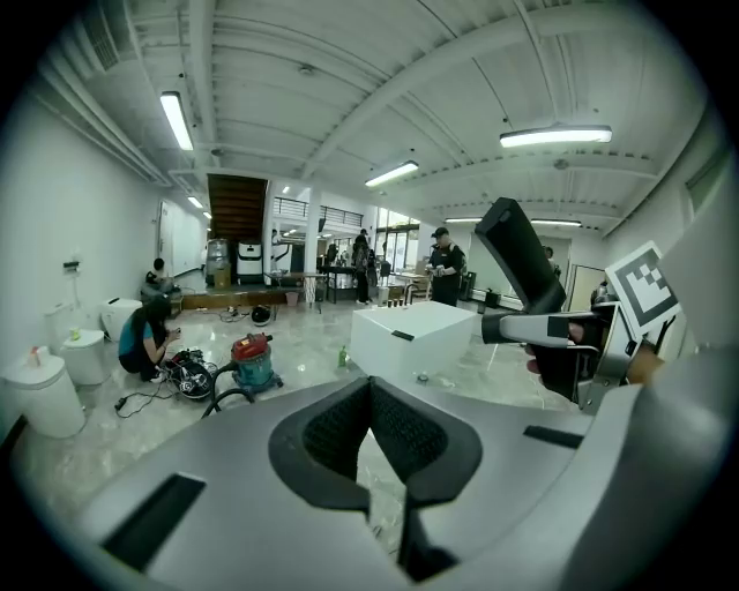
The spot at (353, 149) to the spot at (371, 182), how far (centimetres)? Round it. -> 70cm
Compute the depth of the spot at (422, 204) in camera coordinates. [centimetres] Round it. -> 454cm
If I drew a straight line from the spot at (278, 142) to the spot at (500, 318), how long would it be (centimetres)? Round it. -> 325cm
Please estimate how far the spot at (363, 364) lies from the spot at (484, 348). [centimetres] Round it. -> 184cm
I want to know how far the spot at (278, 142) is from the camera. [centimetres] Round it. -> 198cm
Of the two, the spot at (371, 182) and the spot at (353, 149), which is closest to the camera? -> the spot at (353, 149)
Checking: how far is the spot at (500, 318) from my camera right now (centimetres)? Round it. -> 16cm
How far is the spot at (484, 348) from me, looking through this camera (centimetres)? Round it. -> 222cm
